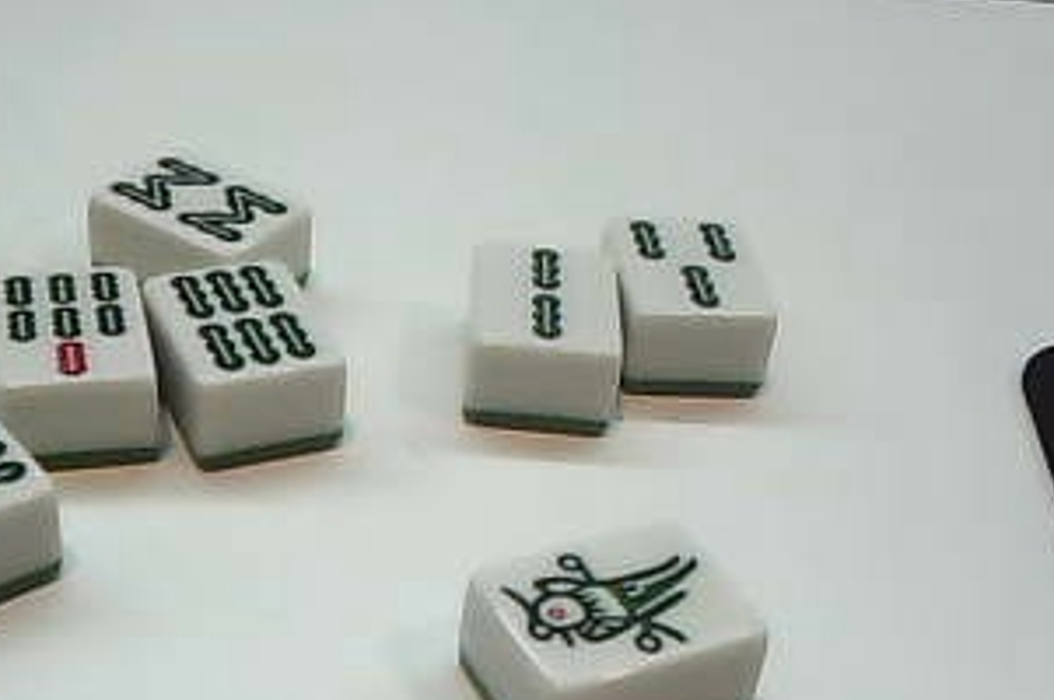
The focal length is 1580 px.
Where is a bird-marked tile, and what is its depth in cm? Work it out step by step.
Location: (614, 645)
Edges: (473, 686), (752, 602)
Size in the image = √((752 − 473)² + (686 − 602)²) = 291 px
True size ≈ 5.0 cm
Depth = focal length × true size / size in the image = 1580 × 5.0 / 291 = 27.1 cm
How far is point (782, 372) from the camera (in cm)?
37.1
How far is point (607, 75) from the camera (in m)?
0.497
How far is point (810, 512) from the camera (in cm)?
33.0
